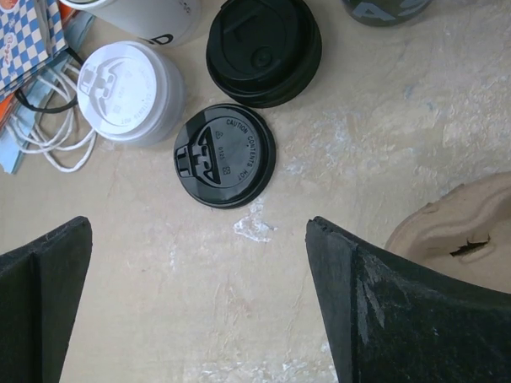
To slide the black lid at 223,151 toward the black-lidded cup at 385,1, which way should I push it, right or left, from the camera's view?
Answer: Right.
Would the lens need a longer focus distance for the white lid at 117,85 than for the black-lidded cup?
Answer: Yes.
In a frame centered on the white lid at 117,85 with image x pointing right, is the x coordinate of the black-lidded cup positive or negative?
Answer: Positive.
Consider two claims. First: the white lid at 117,85 is farther from the lens than the black-lidded cup. Second: the black-lidded cup is farther from the lens than the white lid at 117,85. Which one is wrong, the second claim or the first claim?
Answer: The second claim.
To carry something from the white lid at 117,85 over to the black lid at 223,151, which direction in the camera image does the arm travel, left or right?
Answer: Right.
